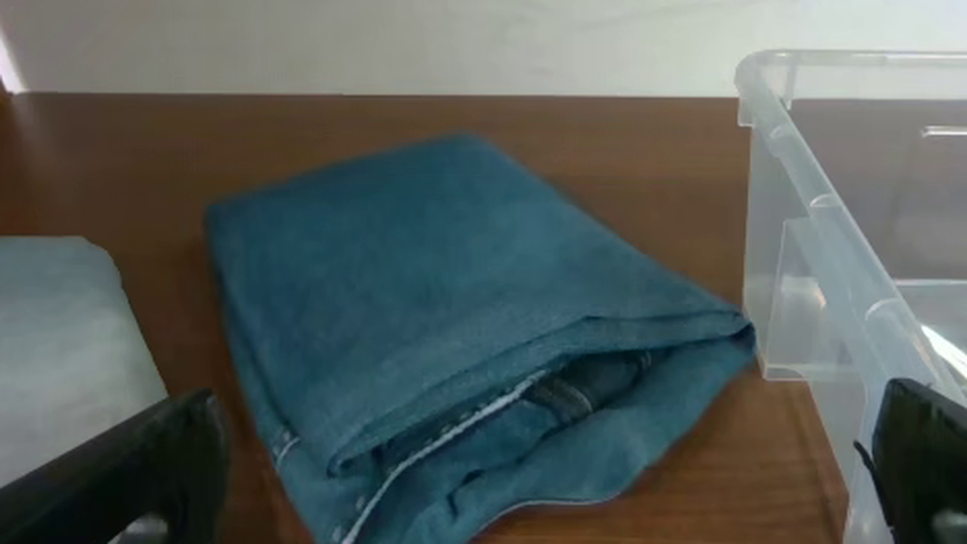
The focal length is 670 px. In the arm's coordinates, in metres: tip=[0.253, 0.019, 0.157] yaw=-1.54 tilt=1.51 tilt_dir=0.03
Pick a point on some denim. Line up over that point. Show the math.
Denim: at (482, 358)
Where the gripper would land: below the picture
Offset right in the picture ≈ -0.028 m
Offset up in the picture ≈ 0.130 m
Picture right, in the arm's axes = (cos(yaw), sin(yaw)) = (cos(-1.54), sin(-1.54)) = (0.031, -1.000)
Picture up, in the arm's axes = (-sin(yaw), cos(yaw)) = (1.000, 0.031)
Move = offset right · picture right + offset up · picture up = -0.028 · (0.031, -1.000) + 0.130 · (1.000, 0.031) = (0.129, 0.032) m
New position = tip + move = (0.253, 0.019) + (0.129, 0.032) = (0.382, 0.051) m
Length of the move = √(0.129² + 0.032²) = 0.133 m
Lined up already (within 0.02 m)? 0.133 ≥ 0.02, so no
